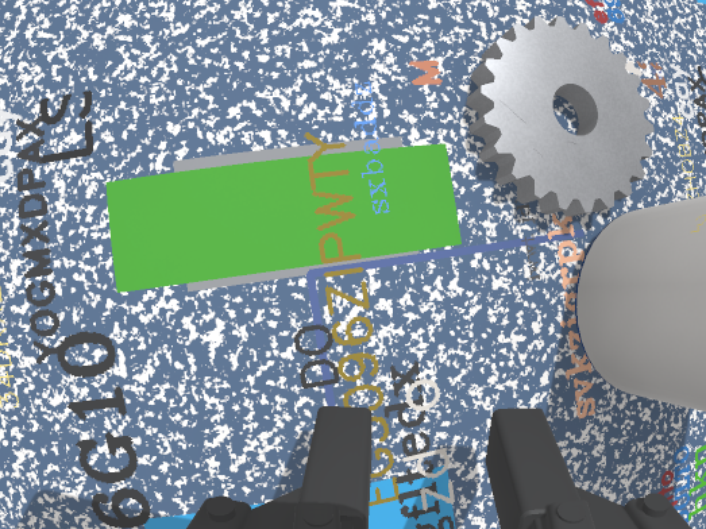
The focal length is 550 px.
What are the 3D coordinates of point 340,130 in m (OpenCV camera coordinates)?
(-0.003, -0.032, 0.129)

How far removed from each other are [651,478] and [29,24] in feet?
0.714

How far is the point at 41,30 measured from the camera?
116 mm

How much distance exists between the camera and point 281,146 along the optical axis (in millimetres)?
126

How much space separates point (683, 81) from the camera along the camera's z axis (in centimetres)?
15.0

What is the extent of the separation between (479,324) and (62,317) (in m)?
0.101

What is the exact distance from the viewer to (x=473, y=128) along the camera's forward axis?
133mm

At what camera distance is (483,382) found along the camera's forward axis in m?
0.133

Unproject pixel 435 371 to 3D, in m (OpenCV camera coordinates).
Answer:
(0.020, 0.026, 0.131)

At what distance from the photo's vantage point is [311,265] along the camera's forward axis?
0.126 meters

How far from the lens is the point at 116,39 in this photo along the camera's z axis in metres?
0.119

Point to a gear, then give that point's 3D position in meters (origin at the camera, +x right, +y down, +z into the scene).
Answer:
[535,130], at (0.045, -0.033, 0.128)

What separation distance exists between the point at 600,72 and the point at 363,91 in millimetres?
65

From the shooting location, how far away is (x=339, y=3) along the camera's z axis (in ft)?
0.426

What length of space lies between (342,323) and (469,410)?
0.039 meters
